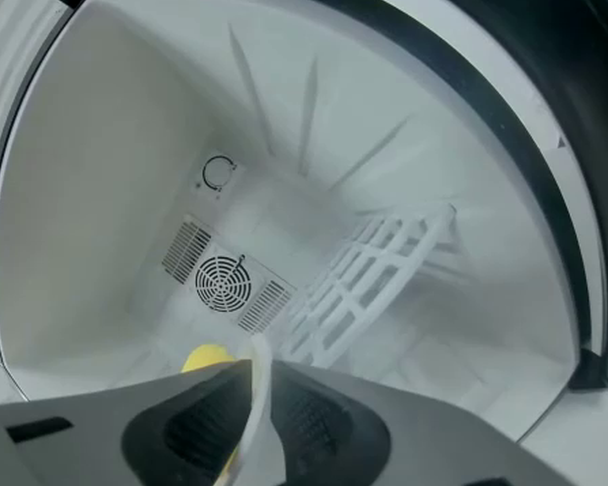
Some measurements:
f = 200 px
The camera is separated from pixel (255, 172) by 25.3 cm.
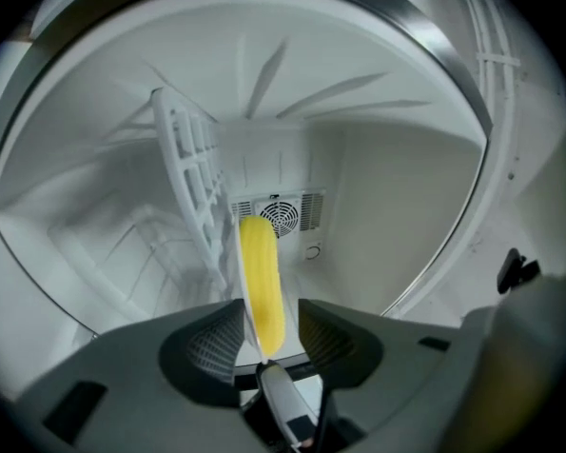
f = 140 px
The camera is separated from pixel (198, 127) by 8.8 cm.
